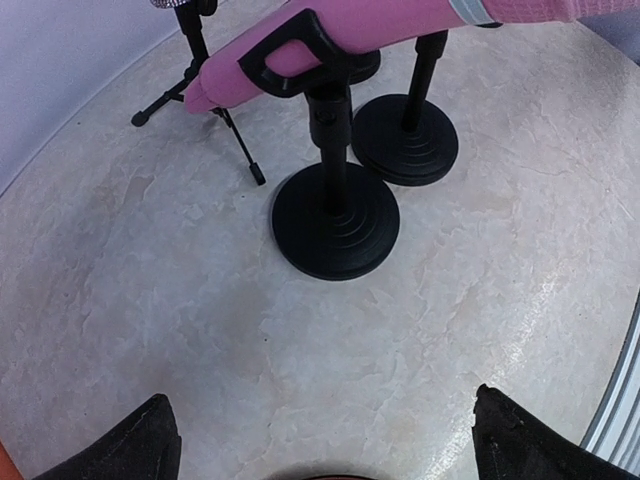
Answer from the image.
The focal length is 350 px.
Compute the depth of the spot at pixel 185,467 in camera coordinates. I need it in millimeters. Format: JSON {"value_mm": 237}
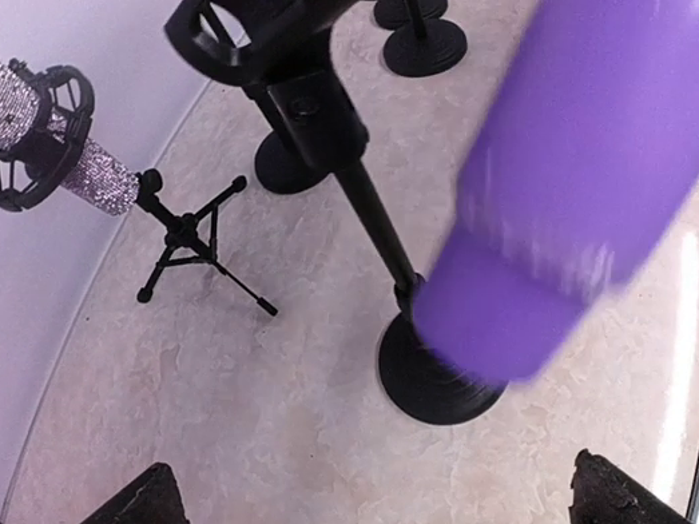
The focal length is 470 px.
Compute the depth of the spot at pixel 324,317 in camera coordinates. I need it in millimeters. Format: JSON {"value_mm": 442}
